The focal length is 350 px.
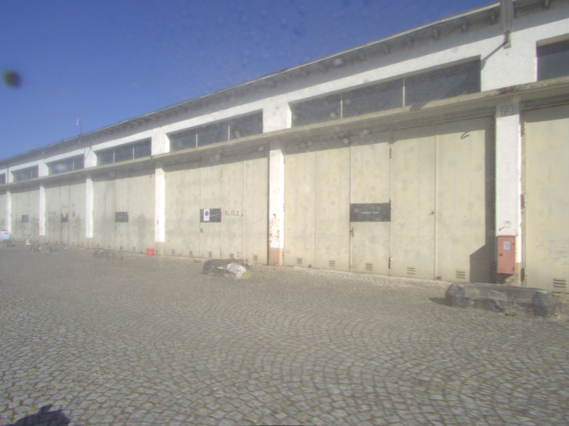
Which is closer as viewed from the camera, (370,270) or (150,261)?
(370,270)

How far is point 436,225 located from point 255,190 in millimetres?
5566

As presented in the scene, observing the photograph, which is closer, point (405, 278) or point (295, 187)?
point (405, 278)

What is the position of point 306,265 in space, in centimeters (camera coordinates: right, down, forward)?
(64, 148, 1016)

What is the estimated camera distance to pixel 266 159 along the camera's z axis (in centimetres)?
1116

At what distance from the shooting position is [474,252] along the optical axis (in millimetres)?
7731

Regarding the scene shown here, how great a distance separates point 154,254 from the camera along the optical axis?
14150 millimetres

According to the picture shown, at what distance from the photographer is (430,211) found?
8.26 metres

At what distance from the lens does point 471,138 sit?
784cm

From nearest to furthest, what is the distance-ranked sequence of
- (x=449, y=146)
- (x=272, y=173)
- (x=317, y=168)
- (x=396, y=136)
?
1. (x=449, y=146)
2. (x=396, y=136)
3. (x=317, y=168)
4. (x=272, y=173)

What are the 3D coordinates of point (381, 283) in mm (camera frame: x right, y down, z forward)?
(2246, 1577, 8128)

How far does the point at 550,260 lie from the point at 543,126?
8.40 ft

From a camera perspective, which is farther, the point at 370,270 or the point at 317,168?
the point at 317,168

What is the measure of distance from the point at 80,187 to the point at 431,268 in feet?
59.0

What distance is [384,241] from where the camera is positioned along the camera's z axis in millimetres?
8883

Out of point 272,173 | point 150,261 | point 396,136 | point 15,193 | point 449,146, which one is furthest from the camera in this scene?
point 15,193

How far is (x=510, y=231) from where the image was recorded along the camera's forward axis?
7.23 metres

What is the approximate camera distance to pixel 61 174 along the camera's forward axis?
19.0 metres

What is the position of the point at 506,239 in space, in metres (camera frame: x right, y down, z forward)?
(4.44, 0.51, 7.07)

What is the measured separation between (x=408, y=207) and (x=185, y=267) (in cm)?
667

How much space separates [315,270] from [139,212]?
9.10m

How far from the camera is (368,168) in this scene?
30.1 feet

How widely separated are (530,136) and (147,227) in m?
13.5
